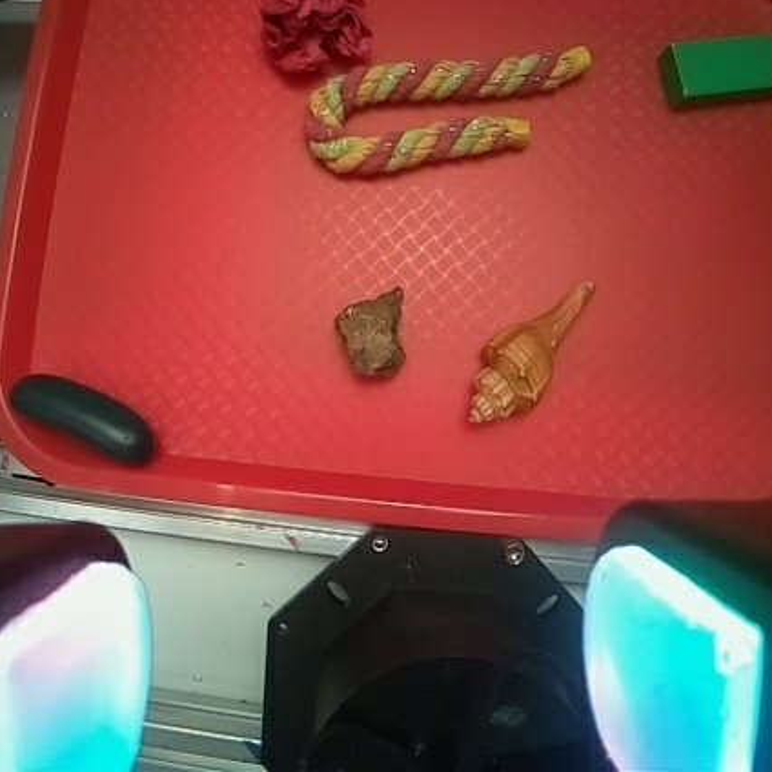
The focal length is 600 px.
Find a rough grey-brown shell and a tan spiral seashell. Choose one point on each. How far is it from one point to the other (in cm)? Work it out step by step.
Rough grey-brown shell: at (374, 334), depth ≈ 26.6 cm
Tan spiral seashell: at (527, 355), depth ≈ 25.9 cm
Gap across the image ≈ 6.6 cm
Depth gap = 26.6 − 25.9 = 0.7 cm
Distance = √(gap across the image² + depth gap²) = √(6.6² + 0.7²) = 6.6 cm
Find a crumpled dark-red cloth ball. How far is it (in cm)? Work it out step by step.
Pixel: (317, 17)
Edge pixels: (260, 29), (364, 8)
Span in pixels = √((364 − 260)² + (29 − 8)²) = 106 px
Actual span ≈ 5.1 cm
Depth = focal length × actual span ÷ span in pixels = 600 × 5.1 ÷ 106 = 28.9 cm
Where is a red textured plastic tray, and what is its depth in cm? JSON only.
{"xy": [197, 317], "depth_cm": 28.4}
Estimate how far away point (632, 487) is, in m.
0.268
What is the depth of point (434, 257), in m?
0.281
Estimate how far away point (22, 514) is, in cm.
29.9
